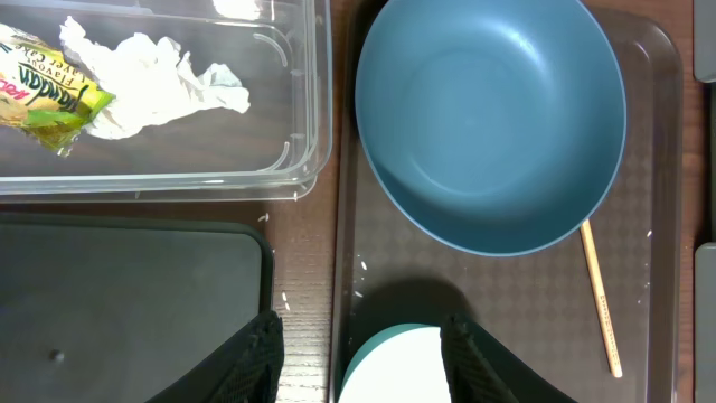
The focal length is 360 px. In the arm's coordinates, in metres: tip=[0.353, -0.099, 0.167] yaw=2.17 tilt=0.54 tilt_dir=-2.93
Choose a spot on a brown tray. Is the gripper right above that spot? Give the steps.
Brown tray: at (526, 294)
Where the gripper would land: (306, 258)
Gap right in the picture ≈ 0.181 m
Gap up in the picture ≈ -0.034 m
Picture right, in the arm's axes = (cos(yaw), sin(yaw)) = (cos(2.17), sin(2.17)) = (-0.564, 0.826)
Picture up, in the arm's axes = (-sin(yaw), cos(yaw)) = (-0.826, -0.564)
Move = gap right × picture right + gap up × picture up = 0.181 × (-0.564, 0.826) + (-0.034) × (-0.826, -0.564) = (-0.074, 0.169) m
Goal = tip + move = (0.353, -0.099) + (-0.074, 0.169) = (0.279, 0.070) m
Distance to move = √((-0.074)² + 0.169²) = 0.184 m
Lined up (within 0.02 m)? 0.184 ≥ 0.02, so no
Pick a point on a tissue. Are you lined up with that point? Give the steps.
Tissue: at (142, 65)
Where the gripper would land: (306, 258)
Gap right in the picture ≈ -0.100 m
Gap up in the picture ≈ 0.118 m
Picture right, in the arm's axes = (cos(yaw), sin(yaw)) = (cos(2.17), sin(2.17)) = (-0.564, 0.826)
Picture up, in the arm's axes = (-sin(yaw), cos(yaw)) = (-0.826, -0.564)
Move = gap right × picture right + gap up × picture up = -0.100 × (-0.564, 0.826) + 0.118 × (-0.826, -0.564) = (-0.041, -0.149) m
Goal = tip + move = (0.353, -0.099) + (-0.041, -0.149) = (0.312, -0.248) m
Distance to move = √((-0.041)² + (-0.149)²) = 0.155 m
Lined up (within 0.02 m)? 0.155 ≥ 0.02, so no
